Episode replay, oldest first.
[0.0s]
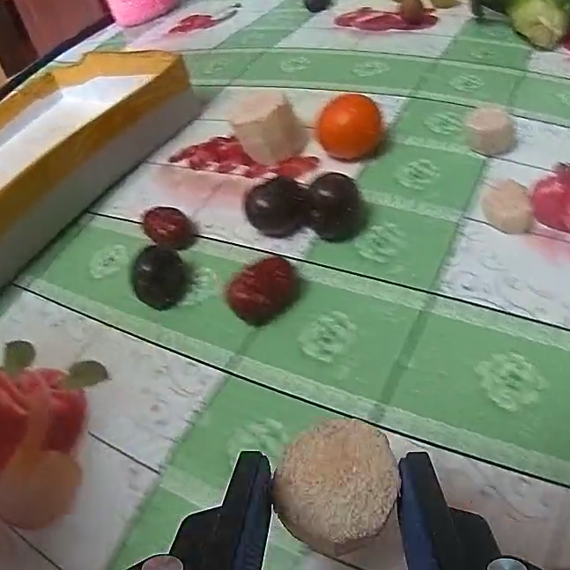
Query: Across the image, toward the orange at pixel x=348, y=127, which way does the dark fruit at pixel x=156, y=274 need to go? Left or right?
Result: right
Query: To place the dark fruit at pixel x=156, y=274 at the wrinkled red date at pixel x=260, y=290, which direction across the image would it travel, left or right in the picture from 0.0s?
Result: right
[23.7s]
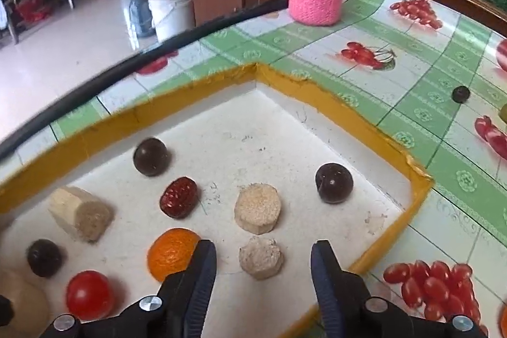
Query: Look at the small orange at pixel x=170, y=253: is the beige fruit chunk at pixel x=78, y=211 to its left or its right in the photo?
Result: left
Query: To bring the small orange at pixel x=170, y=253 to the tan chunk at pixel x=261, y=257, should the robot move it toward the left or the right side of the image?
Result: right
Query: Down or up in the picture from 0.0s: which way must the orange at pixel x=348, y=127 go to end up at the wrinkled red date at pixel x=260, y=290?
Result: down
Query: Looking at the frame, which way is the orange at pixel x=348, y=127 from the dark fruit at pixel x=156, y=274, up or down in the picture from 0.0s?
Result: up
